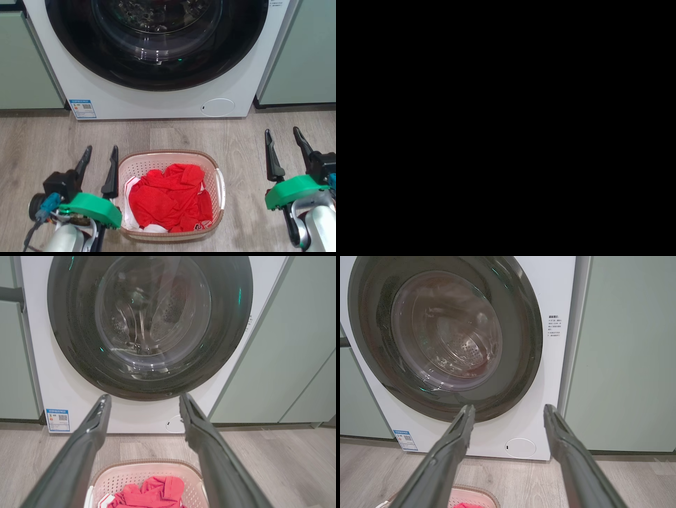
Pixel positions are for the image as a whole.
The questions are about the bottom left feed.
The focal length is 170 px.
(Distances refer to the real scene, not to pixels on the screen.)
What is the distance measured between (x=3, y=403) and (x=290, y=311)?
95.9 cm

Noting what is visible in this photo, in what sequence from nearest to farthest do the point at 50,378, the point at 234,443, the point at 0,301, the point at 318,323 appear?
1. the point at 0,301
2. the point at 50,378
3. the point at 318,323
4. the point at 234,443

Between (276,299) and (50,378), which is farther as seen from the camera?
(276,299)

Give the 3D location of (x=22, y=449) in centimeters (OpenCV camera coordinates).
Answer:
(-50.3, 23.6, 54.1)

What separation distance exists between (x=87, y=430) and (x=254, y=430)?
3.489ft

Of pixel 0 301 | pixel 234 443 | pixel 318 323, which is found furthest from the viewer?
pixel 234 443

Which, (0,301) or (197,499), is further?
(197,499)

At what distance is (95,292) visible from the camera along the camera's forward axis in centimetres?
37.9

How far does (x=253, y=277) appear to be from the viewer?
1.510 feet

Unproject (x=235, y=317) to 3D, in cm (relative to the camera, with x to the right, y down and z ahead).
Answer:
(17.9, -17.1, 47.3)

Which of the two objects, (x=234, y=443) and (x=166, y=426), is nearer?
(x=166, y=426)

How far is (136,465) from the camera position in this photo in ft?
1.51

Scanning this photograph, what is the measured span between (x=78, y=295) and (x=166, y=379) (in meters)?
0.33

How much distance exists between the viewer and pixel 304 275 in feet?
1.68

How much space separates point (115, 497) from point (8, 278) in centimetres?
59.0

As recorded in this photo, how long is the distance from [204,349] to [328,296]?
466 millimetres

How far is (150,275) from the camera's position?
16.05 inches

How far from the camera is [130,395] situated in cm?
52.9

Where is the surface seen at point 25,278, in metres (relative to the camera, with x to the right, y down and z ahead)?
(-0.304, -0.223, 0.322)

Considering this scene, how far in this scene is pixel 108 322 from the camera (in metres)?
0.44

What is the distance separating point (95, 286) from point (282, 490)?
94.5cm

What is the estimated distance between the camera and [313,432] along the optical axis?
3.609 ft

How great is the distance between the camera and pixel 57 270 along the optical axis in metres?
0.31
